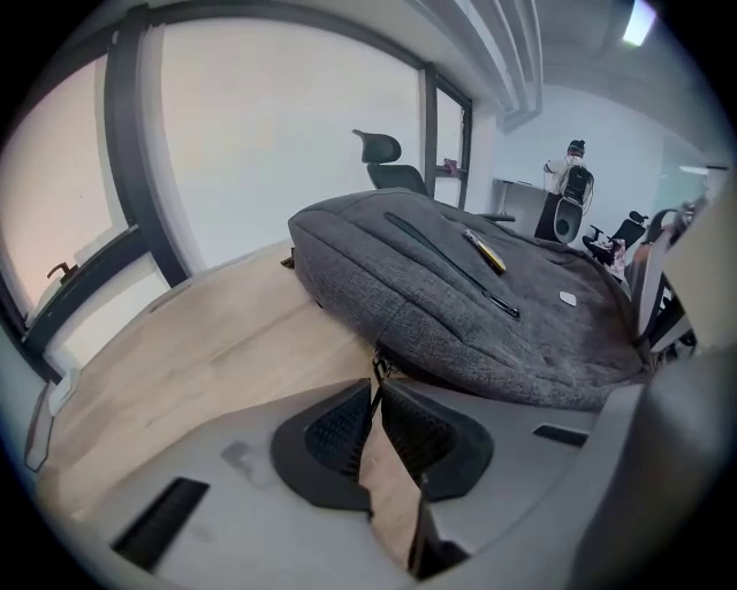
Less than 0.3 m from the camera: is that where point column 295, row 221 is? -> Yes.
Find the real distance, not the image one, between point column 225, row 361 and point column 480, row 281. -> 0.276 m.
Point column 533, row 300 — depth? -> 0.149 m.
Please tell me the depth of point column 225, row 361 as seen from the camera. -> 0.148 m.
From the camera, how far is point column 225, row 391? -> 0.123 m.
